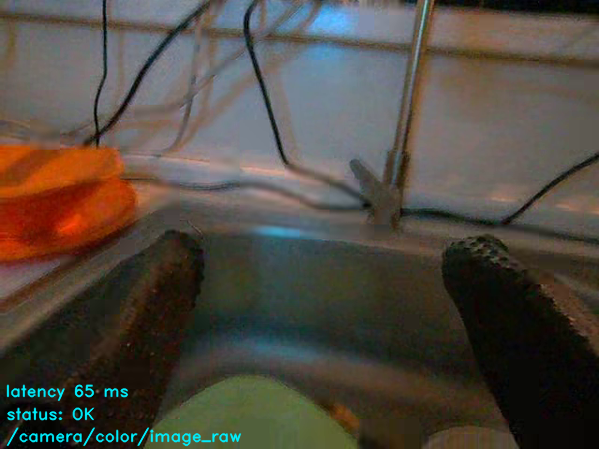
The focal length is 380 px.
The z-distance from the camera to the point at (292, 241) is 422 millimeters.
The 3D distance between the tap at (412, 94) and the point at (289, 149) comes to 161 millimeters.
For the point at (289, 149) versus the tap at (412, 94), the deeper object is the point at (289, 149).
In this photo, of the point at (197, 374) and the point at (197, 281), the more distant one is the point at (197, 374).
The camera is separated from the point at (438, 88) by 427 millimeters.
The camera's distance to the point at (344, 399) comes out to 414 millimeters.
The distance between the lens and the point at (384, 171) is 437 millimeters.
